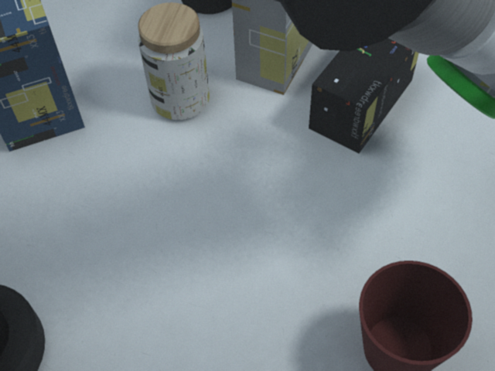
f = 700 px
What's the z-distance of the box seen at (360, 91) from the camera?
Roughly 70.9 centimeters.
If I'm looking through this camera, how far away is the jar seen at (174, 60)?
Roughly 70.5 centimeters.
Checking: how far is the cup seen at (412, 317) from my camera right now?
Roughly 64.1 centimeters.
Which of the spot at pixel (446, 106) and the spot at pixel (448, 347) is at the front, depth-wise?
The spot at pixel (448, 347).
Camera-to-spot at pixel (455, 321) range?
Roughly 58.5 centimeters.
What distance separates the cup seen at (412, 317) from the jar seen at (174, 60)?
Roughly 34.2 centimeters.
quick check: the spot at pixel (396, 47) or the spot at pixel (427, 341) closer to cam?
The spot at pixel (427, 341).
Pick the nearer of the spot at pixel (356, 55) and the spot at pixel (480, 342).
The spot at pixel (480, 342).
